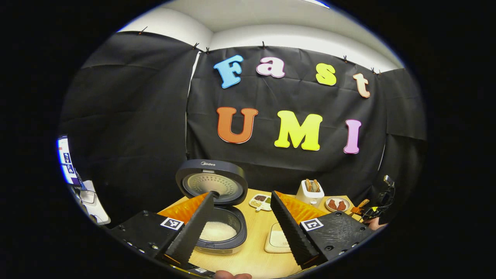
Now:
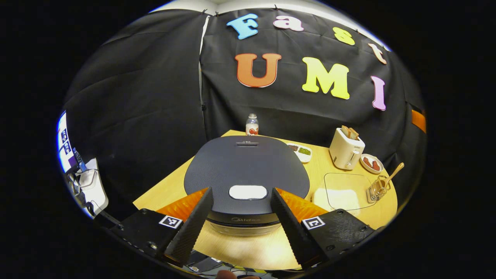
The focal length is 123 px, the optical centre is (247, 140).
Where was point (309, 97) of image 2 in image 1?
[280, 152]
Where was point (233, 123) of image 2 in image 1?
hidden
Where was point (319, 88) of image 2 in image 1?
[290, 143]
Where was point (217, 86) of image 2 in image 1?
[199, 138]
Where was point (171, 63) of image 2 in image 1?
[160, 111]
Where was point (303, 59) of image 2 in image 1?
[279, 113]
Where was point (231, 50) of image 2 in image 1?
[214, 100]
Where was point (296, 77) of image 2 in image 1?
[269, 133]
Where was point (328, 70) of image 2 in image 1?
[300, 123]
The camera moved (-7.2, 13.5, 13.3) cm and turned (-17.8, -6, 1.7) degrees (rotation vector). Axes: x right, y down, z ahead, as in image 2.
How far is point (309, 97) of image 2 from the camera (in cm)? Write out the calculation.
In image 1: (280, 152)
Lens distortion: too large to triangulate
Estimated depth ≈ 65.2 cm
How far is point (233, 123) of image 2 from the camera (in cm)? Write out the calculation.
In image 1: hidden, so can't triangulate
Estimated depth ≈ 88.4 cm
